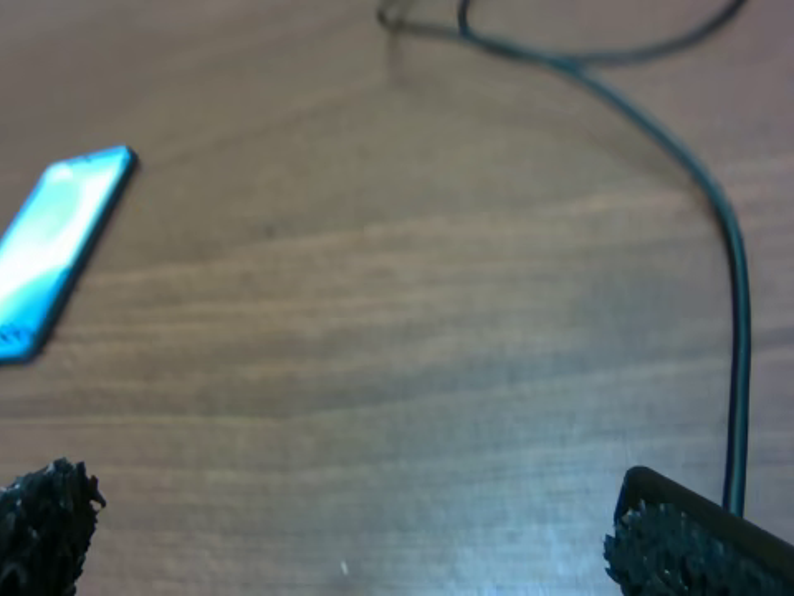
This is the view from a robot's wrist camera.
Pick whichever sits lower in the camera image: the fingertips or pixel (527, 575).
Pixel (527, 575).
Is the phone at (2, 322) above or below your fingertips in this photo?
Above.
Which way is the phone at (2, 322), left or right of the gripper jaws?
Left.
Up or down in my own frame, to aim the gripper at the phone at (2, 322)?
Down.
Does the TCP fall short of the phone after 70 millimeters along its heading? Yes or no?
Yes.
